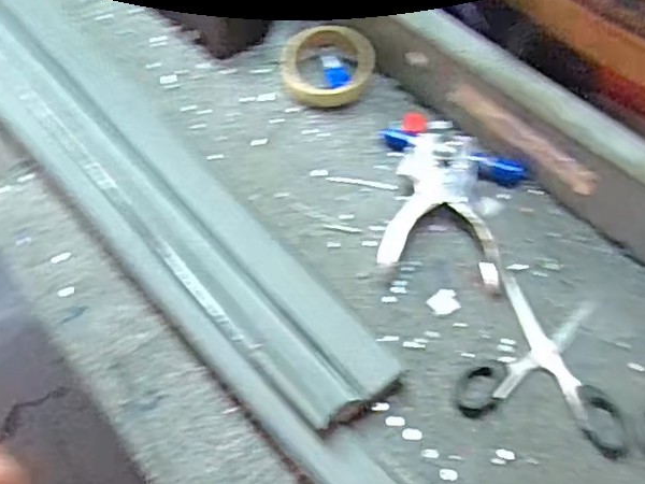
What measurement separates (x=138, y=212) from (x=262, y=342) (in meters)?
0.16

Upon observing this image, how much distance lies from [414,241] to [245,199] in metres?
0.15

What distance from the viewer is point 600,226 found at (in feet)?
1.89

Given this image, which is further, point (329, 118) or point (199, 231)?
point (329, 118)

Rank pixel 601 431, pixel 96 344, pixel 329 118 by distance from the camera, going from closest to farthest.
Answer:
pixel 601 431, pixel 96 344, pixel 329 118

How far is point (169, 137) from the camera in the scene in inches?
24.93

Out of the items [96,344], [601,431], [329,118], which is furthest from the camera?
[329,118]

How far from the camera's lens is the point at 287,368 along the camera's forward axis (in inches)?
18.55

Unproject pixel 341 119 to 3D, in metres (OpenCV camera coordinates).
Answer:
(0.019, -0.122, 0.660)

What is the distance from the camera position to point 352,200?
0.61m

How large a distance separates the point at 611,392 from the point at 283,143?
36.2cm

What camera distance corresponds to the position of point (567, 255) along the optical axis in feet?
1.87

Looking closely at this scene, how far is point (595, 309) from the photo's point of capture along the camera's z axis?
538 millimetres

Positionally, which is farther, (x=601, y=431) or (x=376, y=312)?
(x=376, y=312)

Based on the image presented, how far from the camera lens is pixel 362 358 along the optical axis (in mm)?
500

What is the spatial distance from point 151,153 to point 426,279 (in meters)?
0.28

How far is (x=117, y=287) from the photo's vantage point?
21.75 inches

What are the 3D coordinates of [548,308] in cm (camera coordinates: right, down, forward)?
(18.6, 5.4, 54.1)

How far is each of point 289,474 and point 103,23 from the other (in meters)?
0.53

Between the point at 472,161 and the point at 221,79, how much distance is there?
280 mm

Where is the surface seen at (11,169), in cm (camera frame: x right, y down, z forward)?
(-29.7, -6.9, 62.9)

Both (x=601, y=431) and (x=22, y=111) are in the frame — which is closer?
(x=601, y=431)

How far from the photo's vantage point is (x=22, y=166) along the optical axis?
63.0cm
